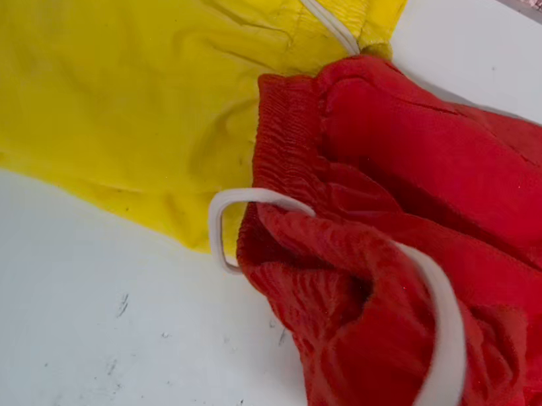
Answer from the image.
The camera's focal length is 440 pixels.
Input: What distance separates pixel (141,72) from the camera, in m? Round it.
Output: 0.33 metres
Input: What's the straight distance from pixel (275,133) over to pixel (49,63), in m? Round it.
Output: 0.14 metres
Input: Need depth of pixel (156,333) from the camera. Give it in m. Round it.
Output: 0.31 metres
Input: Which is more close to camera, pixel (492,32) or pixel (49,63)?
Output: pixel (49,63)
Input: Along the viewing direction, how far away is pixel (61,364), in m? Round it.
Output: 0.31 metres
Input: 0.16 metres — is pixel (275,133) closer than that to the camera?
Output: no
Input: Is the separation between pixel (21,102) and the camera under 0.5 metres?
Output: yes
